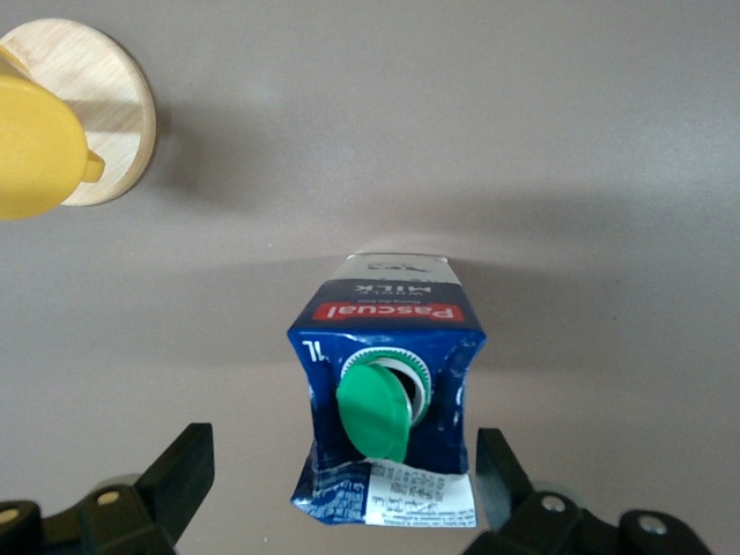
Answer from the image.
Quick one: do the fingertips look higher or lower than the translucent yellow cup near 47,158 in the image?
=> Lower.
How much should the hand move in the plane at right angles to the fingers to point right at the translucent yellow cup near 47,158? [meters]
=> Left by 0.143 m and up by 0.116 m.
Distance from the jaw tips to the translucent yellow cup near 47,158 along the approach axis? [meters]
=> 0.055 m.
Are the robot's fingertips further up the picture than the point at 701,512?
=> Yes.
